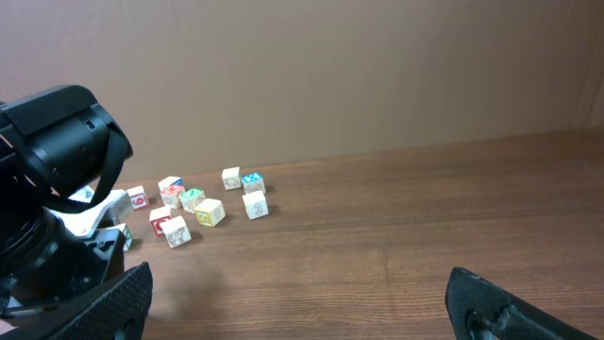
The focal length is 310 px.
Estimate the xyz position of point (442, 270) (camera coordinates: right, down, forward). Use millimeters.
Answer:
(155, 110, 329)

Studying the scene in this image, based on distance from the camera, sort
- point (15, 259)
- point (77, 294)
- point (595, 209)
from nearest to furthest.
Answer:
1. point (15, 259)
2. point (77, 294)
3. point (595, 209)

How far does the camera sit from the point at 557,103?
1.900 ft

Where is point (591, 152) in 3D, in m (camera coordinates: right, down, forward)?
(0.493, -0.028, 0.512)

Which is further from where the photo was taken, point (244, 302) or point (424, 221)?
point (424, 221)

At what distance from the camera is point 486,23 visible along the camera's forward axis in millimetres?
525

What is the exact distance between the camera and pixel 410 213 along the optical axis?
43.0cm

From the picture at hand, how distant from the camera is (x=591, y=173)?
0.458 metres

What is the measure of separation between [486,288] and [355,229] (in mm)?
342

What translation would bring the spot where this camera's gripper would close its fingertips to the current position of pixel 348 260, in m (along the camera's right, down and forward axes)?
(0.059, 0.073, 0.268)

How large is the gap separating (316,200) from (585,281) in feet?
1.068

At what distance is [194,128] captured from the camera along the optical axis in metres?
0.625

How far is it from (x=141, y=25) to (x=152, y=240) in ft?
1.237

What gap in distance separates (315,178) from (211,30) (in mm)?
323

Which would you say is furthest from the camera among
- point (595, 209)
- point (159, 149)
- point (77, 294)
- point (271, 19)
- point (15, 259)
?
point (159, 149)

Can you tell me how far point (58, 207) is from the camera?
230 millimetres

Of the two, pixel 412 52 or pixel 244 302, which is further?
pixel 412 52

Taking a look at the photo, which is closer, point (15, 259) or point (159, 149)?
point (15, 259)

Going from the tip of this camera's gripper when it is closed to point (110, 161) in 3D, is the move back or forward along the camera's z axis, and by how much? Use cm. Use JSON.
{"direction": "forward", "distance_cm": 13.2}

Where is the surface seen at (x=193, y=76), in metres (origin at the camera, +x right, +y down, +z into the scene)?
(-0.199, -0.175, 0.579)

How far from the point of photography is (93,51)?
0.562 m

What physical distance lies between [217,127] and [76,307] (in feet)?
1.901

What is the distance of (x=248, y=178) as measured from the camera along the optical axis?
534 millimetres

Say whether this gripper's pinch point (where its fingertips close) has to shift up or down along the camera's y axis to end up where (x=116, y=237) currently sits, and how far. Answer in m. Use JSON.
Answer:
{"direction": "down", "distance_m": 0.026}

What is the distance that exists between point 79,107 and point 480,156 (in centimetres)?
59.1

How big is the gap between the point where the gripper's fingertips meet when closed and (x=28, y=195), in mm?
227

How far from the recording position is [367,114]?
1.973 ft
